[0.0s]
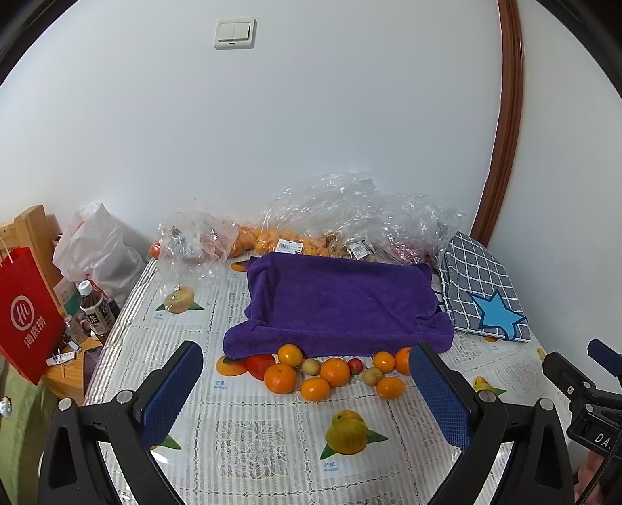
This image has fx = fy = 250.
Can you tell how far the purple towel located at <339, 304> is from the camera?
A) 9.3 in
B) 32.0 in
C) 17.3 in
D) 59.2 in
C)
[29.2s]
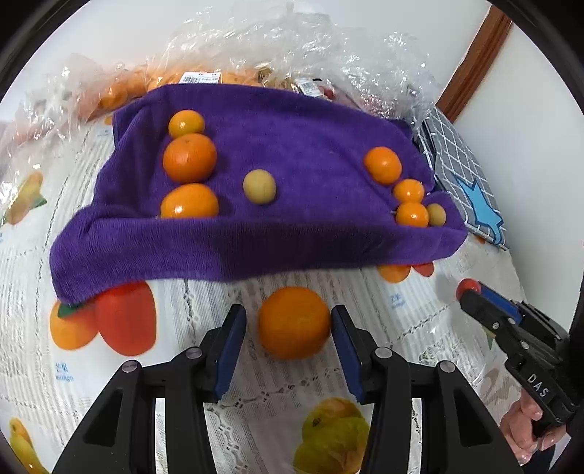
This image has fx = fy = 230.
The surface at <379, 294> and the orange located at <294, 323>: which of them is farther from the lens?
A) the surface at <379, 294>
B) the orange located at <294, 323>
A)
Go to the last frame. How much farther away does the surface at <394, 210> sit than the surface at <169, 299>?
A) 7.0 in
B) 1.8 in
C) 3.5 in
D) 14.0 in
C)
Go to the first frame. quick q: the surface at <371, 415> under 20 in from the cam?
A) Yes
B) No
A)
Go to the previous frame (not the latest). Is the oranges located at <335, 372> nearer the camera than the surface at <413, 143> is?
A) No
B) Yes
B)
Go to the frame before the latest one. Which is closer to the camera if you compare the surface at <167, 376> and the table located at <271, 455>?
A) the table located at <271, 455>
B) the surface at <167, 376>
B)
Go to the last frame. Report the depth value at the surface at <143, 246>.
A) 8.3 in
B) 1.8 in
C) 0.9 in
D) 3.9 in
D)
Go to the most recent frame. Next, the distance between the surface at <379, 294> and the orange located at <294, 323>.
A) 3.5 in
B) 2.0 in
A)
